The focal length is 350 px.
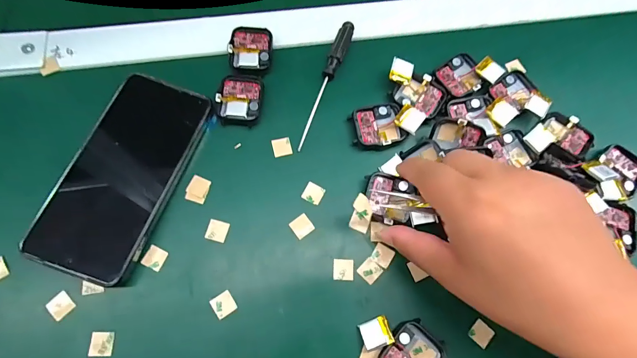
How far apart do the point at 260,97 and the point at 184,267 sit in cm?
15.2

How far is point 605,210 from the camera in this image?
281mm

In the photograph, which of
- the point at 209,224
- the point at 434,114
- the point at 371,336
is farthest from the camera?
the point at 434,114

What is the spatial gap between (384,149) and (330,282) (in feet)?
0.391

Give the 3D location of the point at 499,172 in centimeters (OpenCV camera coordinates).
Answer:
(10.2, -0.4, 19.6)

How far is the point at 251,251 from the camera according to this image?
0.264 metres

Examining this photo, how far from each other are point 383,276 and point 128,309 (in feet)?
0.623

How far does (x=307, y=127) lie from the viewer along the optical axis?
29.9 centimetres

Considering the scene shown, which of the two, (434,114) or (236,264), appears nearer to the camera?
(236,264)

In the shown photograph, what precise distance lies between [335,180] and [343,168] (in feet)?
0.042

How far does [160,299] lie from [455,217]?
213 millimetres

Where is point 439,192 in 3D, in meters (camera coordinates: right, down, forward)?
(0.073, 0.008, 0.208)

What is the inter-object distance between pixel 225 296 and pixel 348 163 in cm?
14.2

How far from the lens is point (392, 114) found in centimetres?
30.2

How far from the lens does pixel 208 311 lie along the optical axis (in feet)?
0.825

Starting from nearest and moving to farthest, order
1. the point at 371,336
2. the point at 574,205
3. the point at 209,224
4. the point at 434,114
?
1. the point at 574,205
2. the point at 371,336
3. the point at 209,224
4. the point at 434,114

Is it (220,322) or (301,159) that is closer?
(220,322)

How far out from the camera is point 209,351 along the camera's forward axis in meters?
0.245

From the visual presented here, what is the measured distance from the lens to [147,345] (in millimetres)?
244

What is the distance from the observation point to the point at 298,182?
0.285m

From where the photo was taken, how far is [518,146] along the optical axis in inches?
11.95

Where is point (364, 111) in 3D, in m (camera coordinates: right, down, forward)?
(0.040, -0.058, 0.301)
